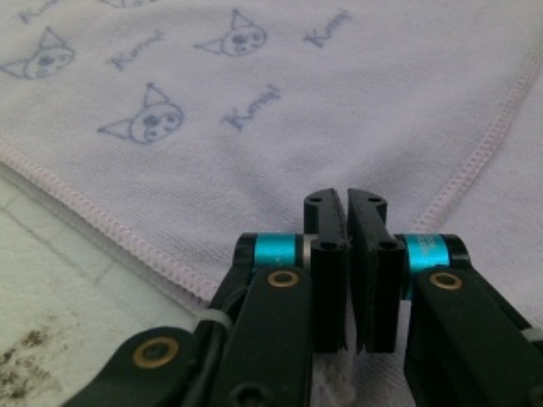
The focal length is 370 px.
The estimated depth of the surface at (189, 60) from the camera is 16.5cm.
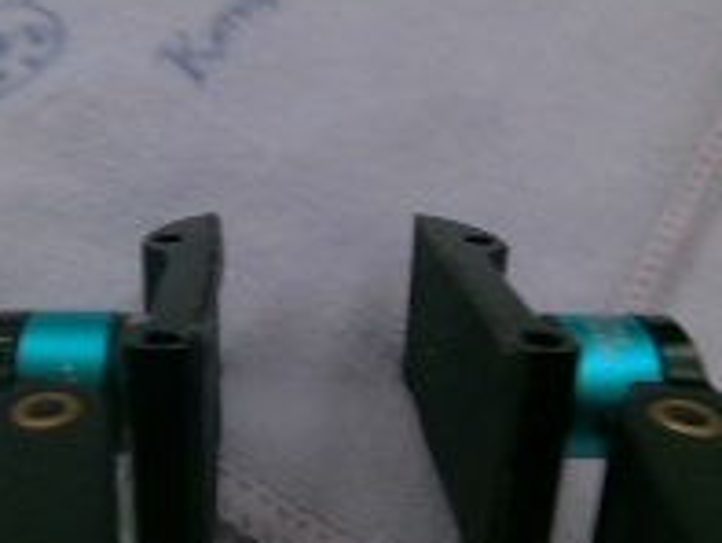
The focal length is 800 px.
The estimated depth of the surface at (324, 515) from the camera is 9.4cm.
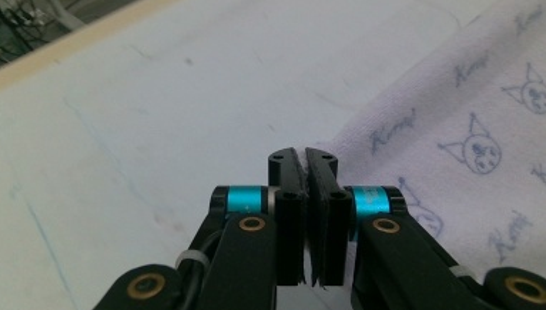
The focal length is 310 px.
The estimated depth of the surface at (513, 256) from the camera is 13.5cm.
